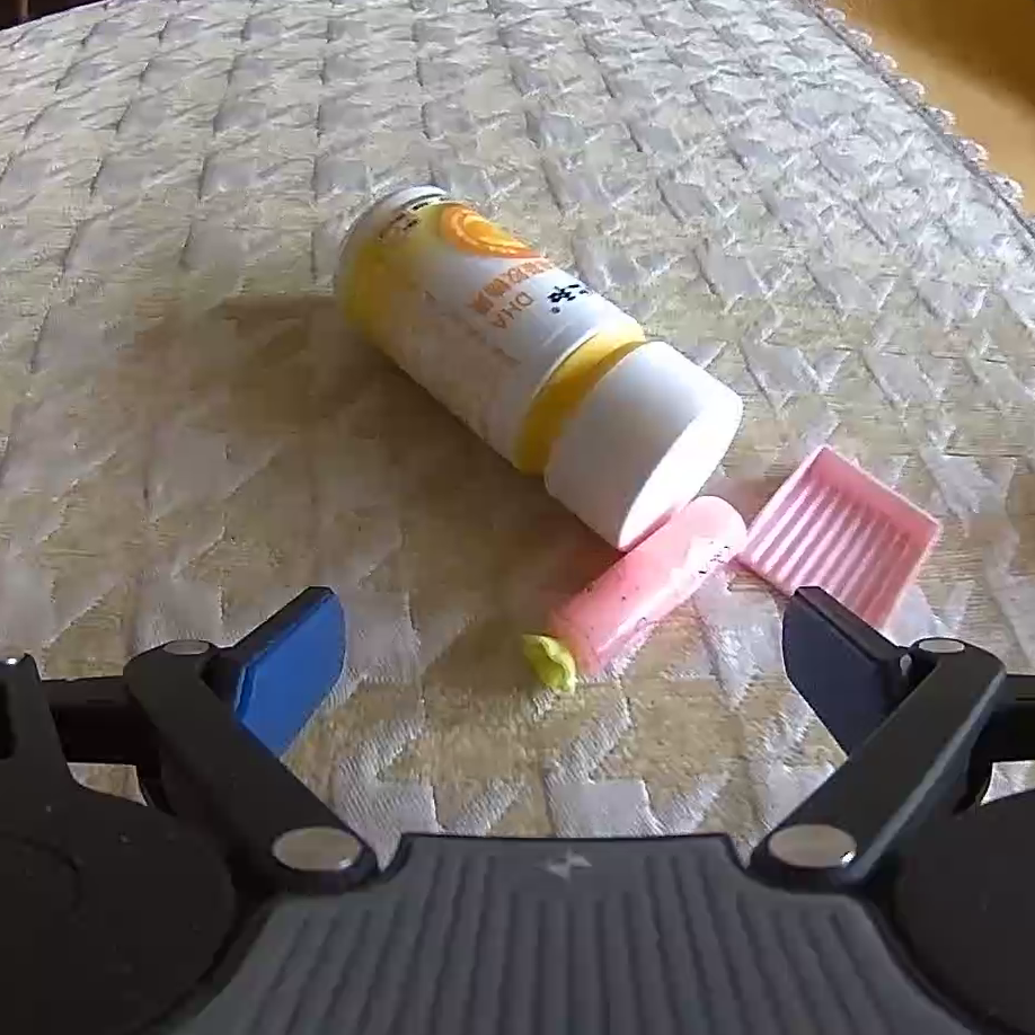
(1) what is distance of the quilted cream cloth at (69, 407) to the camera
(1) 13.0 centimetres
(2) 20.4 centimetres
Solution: 2
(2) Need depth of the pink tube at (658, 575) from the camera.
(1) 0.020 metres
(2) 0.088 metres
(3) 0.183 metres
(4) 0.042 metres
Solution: 3
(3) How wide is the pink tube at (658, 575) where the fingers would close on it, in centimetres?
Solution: 1.6 centimetres
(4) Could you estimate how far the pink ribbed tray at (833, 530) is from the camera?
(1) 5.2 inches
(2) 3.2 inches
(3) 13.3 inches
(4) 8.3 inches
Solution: 4
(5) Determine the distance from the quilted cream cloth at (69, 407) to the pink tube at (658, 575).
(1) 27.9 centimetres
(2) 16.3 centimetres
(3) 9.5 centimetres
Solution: 2
